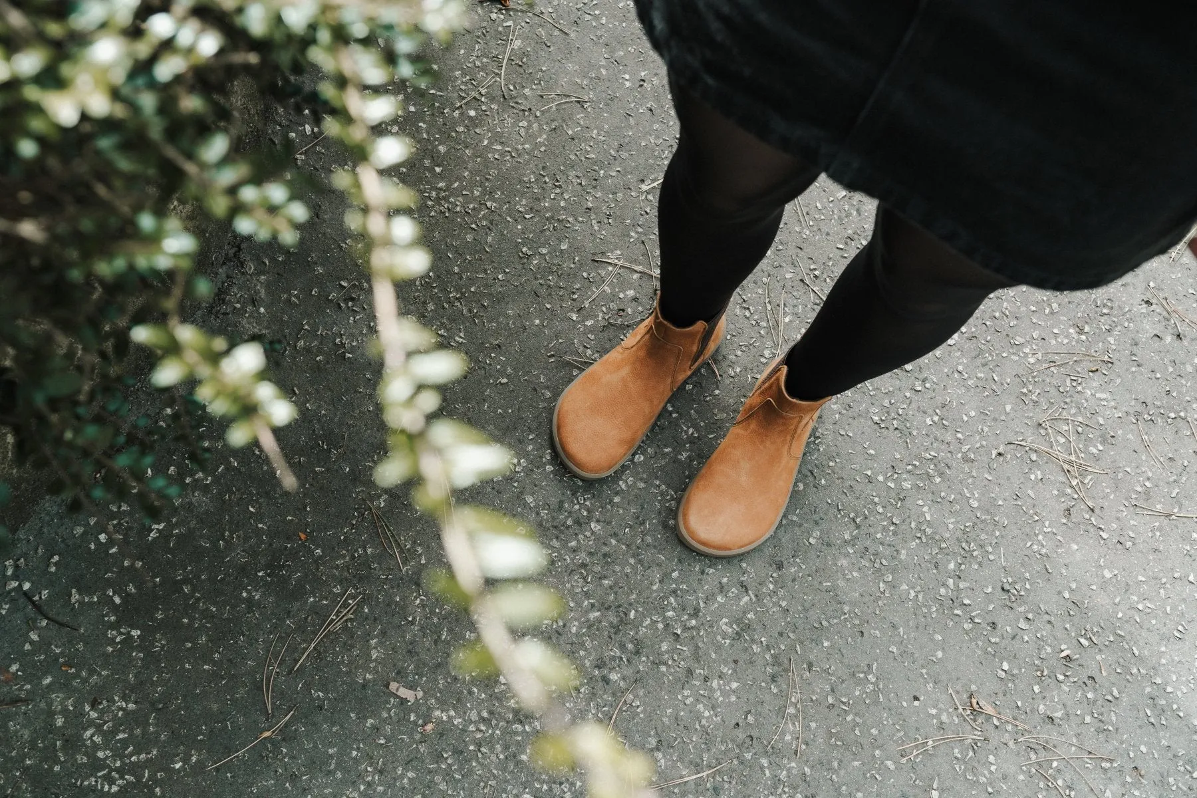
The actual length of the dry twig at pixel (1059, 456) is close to 10.1 centimetres.
